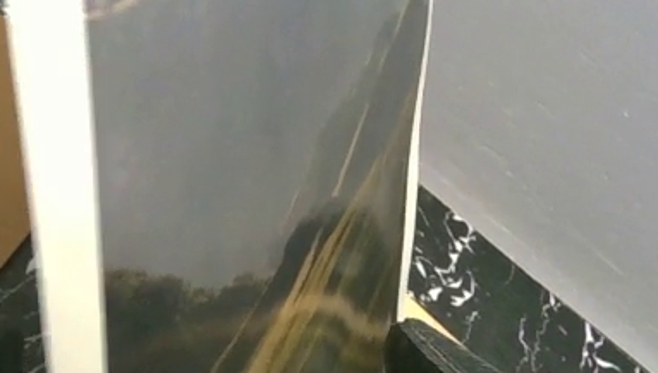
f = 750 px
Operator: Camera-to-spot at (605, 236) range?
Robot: about 565 mm
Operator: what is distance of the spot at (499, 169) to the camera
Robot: about 578 mm
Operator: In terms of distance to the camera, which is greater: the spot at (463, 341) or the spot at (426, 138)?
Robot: the spot at (426, 138)
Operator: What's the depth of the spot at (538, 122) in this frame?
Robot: about 553 mm
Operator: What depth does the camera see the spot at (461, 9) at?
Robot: about 543 mm
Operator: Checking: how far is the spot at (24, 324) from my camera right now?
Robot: about 355 mm
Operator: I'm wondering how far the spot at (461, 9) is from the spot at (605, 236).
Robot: about 194 mm
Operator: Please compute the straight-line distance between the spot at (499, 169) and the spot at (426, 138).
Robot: about 59 mm
